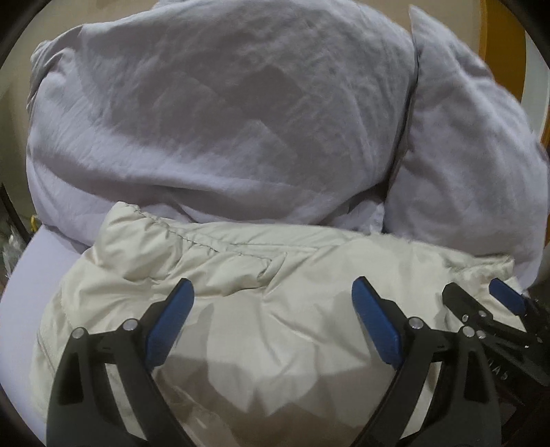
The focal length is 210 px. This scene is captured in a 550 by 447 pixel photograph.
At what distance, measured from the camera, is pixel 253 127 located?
0.160 metres

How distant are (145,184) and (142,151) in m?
0.034

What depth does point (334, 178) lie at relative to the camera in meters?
0.190

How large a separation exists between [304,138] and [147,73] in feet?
0.497

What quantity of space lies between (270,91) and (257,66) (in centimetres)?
2.4

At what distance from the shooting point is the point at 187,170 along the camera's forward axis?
17.8 cm

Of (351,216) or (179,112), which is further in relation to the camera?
(351,216)

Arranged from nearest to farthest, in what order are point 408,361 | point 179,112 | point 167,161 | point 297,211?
point 408,361, point 179,112, point 167,161, point 297,211

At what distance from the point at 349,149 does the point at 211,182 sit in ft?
0.421

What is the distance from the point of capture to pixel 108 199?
18.9 centimetres

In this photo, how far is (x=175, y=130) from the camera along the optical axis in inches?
6.30

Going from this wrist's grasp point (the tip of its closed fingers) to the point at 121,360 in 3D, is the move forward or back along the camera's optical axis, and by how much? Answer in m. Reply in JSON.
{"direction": "back", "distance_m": 0.084}

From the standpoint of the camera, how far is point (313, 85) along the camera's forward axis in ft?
0.455

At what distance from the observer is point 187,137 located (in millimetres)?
165

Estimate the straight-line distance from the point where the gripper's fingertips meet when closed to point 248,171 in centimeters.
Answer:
9.8

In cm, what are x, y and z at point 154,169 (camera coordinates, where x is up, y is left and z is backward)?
(5.1, 11.3, -17.3)

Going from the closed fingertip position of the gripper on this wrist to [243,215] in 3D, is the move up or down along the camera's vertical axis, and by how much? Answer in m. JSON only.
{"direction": "up", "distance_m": 0.043}

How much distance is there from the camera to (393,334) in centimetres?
6.7

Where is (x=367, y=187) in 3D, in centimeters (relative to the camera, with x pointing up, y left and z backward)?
(4.0, -10.6, -22.1)

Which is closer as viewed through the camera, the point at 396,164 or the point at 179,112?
the point at 179,112

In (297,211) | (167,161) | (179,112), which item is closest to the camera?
(179,112)

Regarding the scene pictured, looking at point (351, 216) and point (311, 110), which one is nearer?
point (311, 110)

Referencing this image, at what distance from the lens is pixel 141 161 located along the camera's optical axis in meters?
0.170

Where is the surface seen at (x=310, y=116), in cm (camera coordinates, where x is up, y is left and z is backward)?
(8.6, -3.0, -15.4)

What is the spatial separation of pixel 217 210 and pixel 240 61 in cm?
13.8

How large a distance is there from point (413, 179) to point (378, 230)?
0.260 ft

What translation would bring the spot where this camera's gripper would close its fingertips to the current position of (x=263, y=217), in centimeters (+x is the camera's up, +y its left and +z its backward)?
(4.0, 1.0, -8.2)
